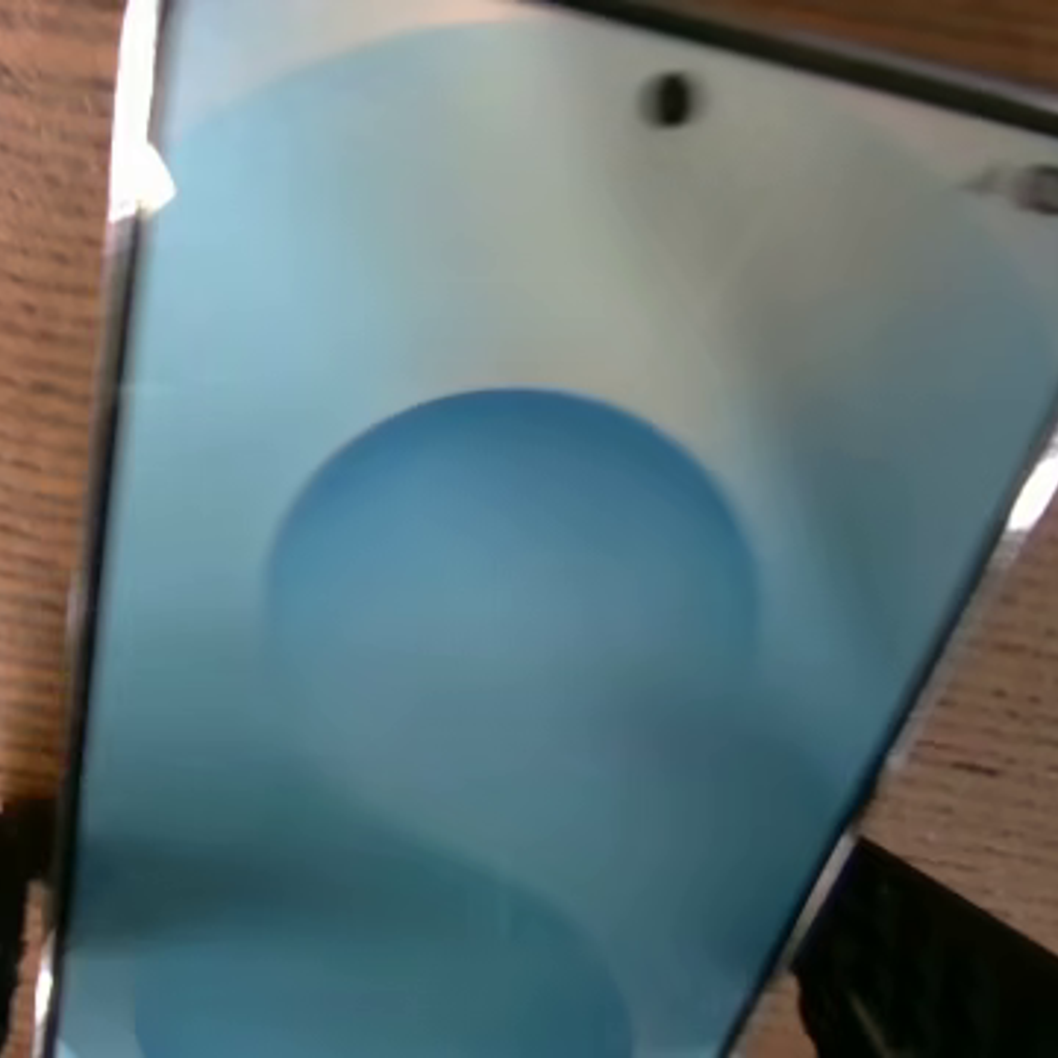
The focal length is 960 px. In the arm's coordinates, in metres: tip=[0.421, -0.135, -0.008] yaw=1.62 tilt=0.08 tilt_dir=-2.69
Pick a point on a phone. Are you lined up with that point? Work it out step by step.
Phone: at (630, 298)
Going straight down, the gripper lands at: (409, 869)
Error right in the picture ≈ 0.016 m
Error up in the picture ≈ 0.056 m
Picture right, in the arm's axes = (cos(yaw), sin(yaw)) = (cos(1.62), sin(1.62)) = (-0.049, 0.999)
Picture up, in the arm's axes = (-sin(yaw), cos(yaw)) = (-0.999, -0.049)
Move = error right * picture right + error up * picture up = 0.016 * (-0.049, 0.999) + 0.056 * (-0.999, -0.049) = (-0.057, 0.013) m
New position = tip + move = (0.421, -0.135) + (-0.057, 0.013) = (0.364, -0.122) m
Length of the move = sqrt((-0.057)^2 + 0.013^2) = 0.058 m
Lined up (within 0.02 m)? 0.058 >= 0.02, so no
